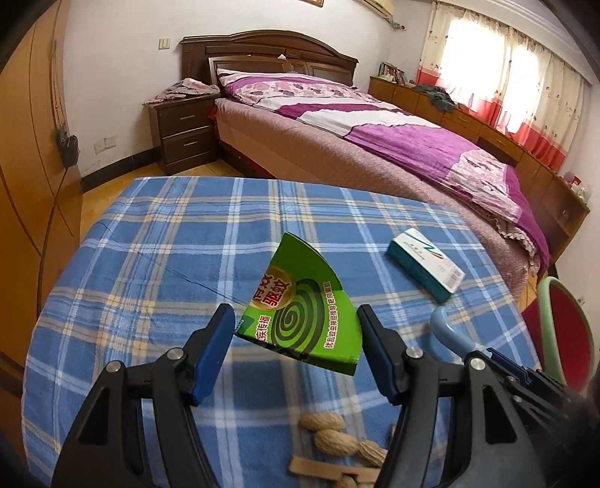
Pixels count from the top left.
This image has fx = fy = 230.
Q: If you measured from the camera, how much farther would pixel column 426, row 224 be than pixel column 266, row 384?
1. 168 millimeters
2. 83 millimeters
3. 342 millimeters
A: 1
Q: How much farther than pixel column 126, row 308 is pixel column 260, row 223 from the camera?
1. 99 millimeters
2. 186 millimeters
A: 1
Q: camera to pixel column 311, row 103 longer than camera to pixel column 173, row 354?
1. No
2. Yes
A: 2
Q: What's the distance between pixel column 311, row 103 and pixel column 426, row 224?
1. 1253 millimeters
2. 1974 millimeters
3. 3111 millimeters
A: 1
